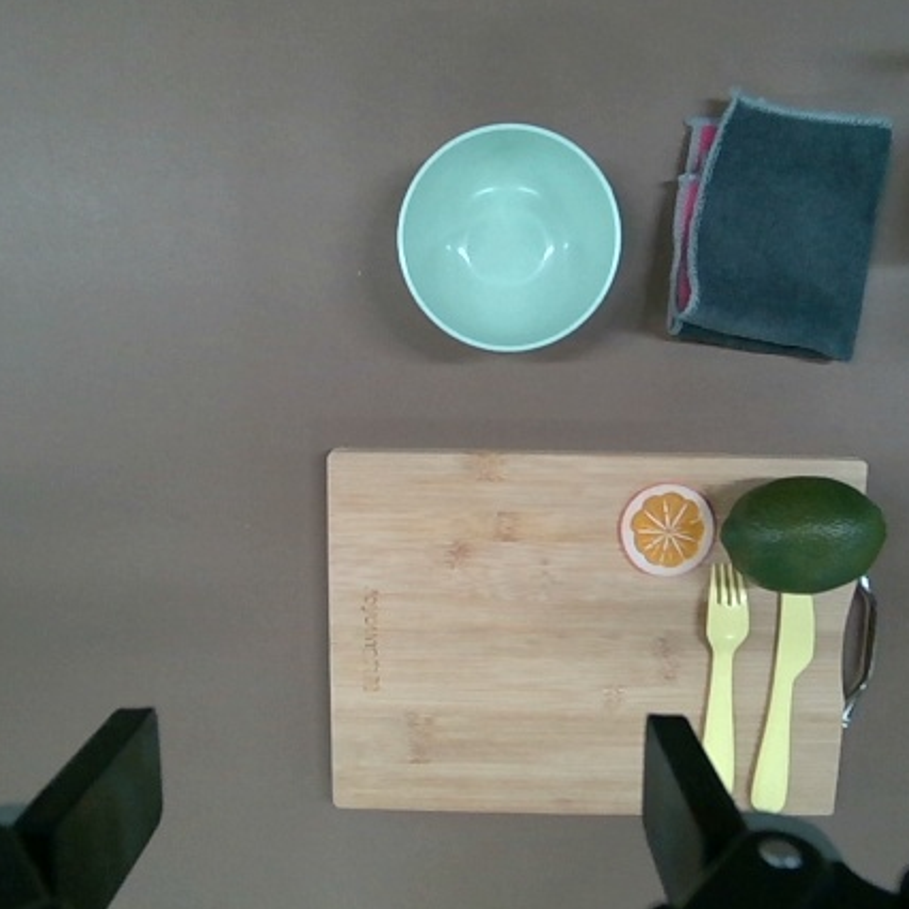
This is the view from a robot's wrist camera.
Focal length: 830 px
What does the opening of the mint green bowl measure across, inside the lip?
11 cm

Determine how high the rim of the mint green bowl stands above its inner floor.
4 cm

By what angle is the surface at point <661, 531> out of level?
1 degree

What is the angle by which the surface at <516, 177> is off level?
43 degrees

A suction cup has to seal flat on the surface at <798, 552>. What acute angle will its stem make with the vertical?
18 degrees

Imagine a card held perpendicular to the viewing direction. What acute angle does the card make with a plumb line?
80 degrees

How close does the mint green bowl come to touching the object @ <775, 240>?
4 cm

